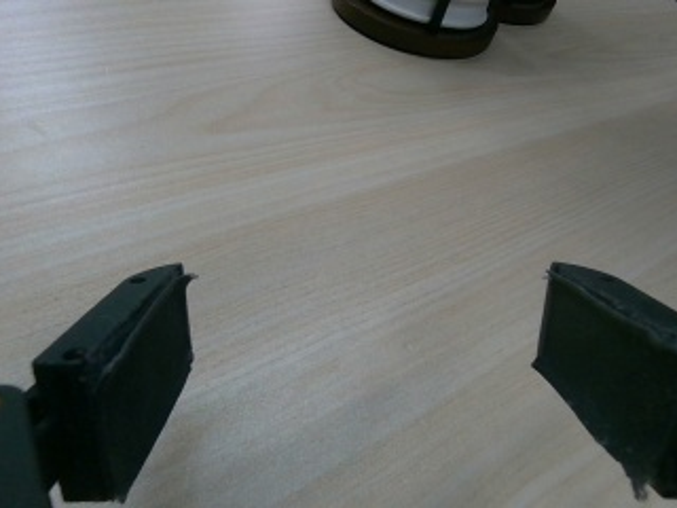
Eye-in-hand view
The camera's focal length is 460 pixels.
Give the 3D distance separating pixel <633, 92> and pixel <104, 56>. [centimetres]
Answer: Roughly 30.7 centimetres
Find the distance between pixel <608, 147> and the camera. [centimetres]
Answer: Roughly 24.3 centimetres
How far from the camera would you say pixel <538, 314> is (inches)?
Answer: Roughly 6.2 inches
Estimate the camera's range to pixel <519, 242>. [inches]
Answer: Roughly 7.1 inches
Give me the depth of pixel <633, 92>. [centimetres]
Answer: Roughly 29.4 centimetres
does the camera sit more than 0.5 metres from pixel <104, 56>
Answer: No
